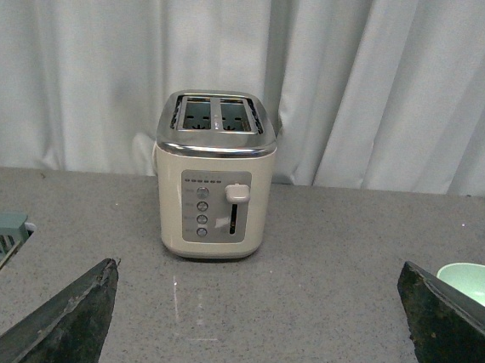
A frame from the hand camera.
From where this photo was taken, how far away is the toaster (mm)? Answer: around 388 mm
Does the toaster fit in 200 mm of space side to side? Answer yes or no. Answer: yes
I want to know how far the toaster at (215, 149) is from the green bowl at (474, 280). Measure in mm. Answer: around 376 mm
